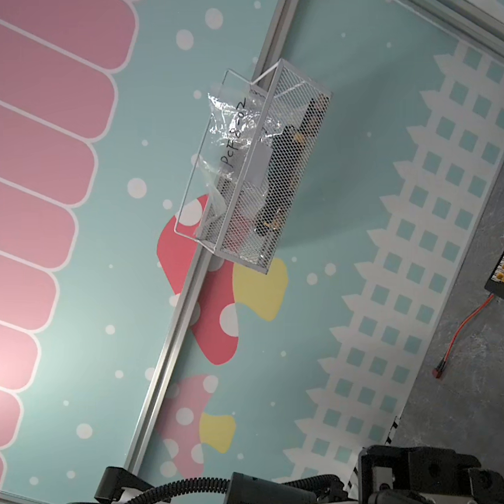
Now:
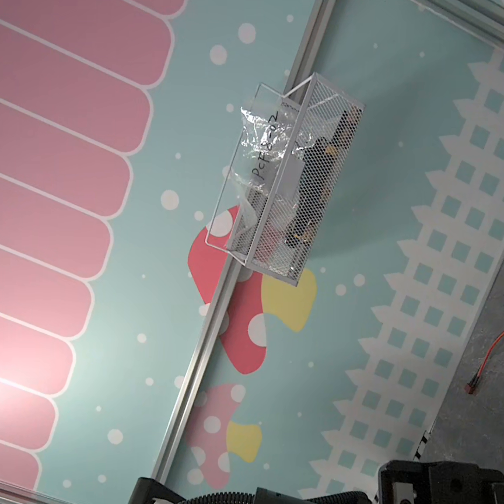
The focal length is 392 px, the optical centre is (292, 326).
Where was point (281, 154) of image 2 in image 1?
[250, 141]
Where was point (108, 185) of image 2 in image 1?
[72, 172]
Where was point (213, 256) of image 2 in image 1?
[182, 245]
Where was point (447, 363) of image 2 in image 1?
[416, 350]
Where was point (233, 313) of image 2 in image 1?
[204, 303]
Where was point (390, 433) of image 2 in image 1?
[362, 420]
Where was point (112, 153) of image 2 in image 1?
[75, 139]
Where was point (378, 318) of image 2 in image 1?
[349, 306]
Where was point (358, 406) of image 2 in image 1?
[331, 394]
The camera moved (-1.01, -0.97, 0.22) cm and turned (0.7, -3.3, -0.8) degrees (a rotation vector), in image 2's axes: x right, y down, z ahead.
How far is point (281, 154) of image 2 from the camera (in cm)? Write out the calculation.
Same point in image 1: (250, 141)
Lens distortion: small, but non-square pixels can throw off triangulation
Depth by eye: about 55.4 cm
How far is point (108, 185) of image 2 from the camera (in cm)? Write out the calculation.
Same point in image 1: (72, 172)
Lens distortion: small, but non-square pixels can throw off triangulation
Depth by eye: about 65.3 cm
